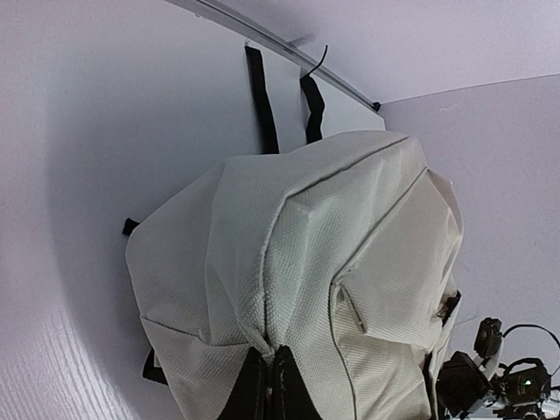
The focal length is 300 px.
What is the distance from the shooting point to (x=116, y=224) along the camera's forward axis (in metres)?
0.16

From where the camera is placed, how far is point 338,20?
1.126 feet

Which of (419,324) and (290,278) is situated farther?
(419,324)

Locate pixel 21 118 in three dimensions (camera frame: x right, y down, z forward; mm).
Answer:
(-135, -46, 116)

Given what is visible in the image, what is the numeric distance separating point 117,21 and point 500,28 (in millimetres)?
526

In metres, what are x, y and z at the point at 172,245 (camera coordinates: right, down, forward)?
(-0.042, 0.017, 0.120)

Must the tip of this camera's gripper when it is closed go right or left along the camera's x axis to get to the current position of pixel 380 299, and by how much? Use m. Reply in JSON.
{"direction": "right", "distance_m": 0.042}

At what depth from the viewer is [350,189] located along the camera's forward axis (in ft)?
0.38

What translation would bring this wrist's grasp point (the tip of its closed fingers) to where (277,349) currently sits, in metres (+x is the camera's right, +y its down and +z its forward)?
(0.001, -0.010, -0.015)

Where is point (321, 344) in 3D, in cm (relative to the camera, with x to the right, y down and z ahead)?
(1.6, 4.7, 9.2)

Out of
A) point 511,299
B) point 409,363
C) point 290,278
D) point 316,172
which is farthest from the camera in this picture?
point 511,299

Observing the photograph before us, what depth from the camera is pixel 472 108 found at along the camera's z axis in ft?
2.07

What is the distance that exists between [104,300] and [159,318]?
65 millimetres

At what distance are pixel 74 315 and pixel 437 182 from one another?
273mm

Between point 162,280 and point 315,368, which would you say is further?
point 162,280

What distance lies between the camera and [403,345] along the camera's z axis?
12.6cm

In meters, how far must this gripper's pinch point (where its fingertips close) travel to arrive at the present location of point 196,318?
0.03

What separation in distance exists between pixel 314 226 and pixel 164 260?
0.216 ft

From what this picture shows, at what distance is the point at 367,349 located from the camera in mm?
106

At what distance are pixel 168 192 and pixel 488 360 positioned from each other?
45.9 cm

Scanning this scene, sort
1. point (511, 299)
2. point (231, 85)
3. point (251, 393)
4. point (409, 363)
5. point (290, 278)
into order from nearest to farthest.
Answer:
point (251, 393), point (290, 278), point (409, 363), point (231, 85), point (511, 299)

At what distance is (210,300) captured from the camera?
0.09 meters

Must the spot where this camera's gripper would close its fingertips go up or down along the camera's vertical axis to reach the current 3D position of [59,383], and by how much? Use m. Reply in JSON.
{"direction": "down", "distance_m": 0.046}

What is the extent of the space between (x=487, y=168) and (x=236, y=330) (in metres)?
0.79

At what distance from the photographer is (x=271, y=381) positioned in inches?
2.89

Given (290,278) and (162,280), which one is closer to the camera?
(290,278)

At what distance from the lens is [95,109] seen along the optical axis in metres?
0.15
